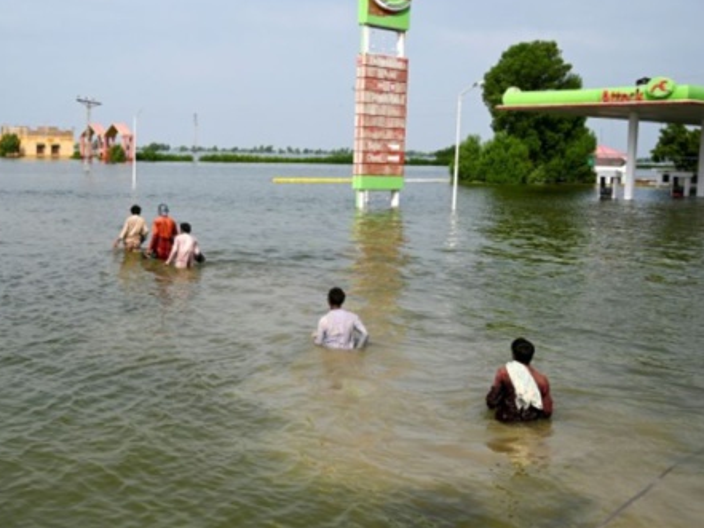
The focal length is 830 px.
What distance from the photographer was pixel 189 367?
39.0ft

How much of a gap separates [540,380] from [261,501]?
402 centimetres

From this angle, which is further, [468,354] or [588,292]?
[588,292]

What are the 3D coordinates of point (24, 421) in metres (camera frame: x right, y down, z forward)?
(-3.73, 1.80, 9.30)

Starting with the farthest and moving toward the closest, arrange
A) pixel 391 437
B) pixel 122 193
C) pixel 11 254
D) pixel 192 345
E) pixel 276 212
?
1. pixel 122 193
2. pixel 276 212
3. pixel 11 254
4. pixel 192 345
5. pixel 391 437

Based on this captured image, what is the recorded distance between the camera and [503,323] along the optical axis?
15866 millimetres

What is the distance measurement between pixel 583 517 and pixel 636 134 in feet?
185

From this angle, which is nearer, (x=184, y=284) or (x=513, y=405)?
(x=513, y=405)

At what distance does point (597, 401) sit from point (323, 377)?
3646 millimetres

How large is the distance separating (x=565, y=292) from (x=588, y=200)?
44551 millimetres

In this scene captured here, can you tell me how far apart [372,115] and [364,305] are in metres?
29.8

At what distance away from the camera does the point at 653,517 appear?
25.0 feet

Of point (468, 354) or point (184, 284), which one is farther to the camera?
point (184, 284)

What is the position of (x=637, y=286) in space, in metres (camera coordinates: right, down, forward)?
(6.97, 0.55, 20.85)

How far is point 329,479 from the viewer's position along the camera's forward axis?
8090 millimetres

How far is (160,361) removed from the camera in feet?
39.8

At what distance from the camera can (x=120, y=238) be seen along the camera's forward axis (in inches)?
914

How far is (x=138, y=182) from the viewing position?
257ft

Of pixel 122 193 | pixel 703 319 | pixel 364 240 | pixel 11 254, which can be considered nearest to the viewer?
pixel 703 319

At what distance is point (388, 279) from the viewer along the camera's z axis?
69.1 ft

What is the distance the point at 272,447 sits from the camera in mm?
8904

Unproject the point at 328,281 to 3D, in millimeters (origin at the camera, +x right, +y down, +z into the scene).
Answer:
(-596, 433, 20580)

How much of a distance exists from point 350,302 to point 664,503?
10214mm
